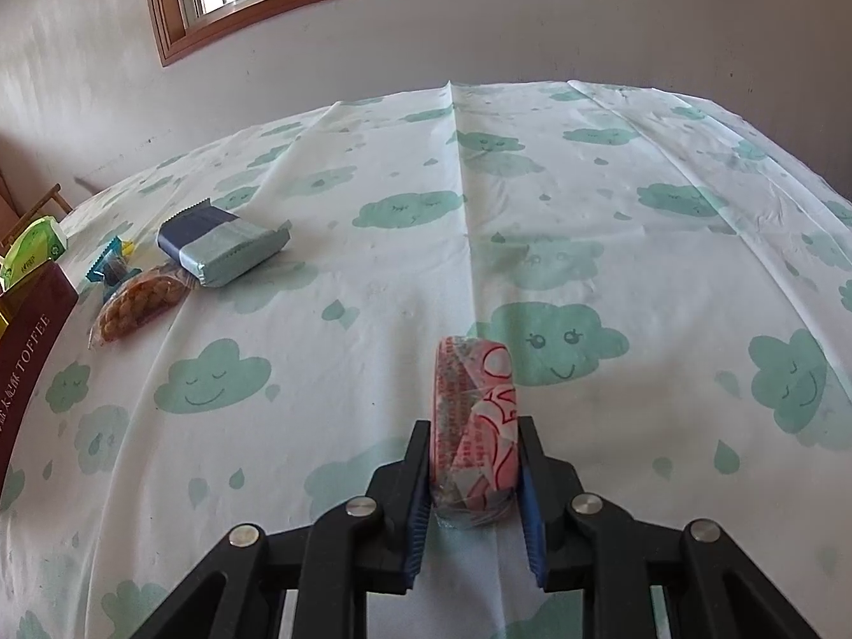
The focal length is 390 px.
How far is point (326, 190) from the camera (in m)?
0.269
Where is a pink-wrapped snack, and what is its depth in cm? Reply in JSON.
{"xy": [473, 438], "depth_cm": 9.8}
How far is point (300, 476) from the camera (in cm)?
12.3
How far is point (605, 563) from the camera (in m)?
0.060
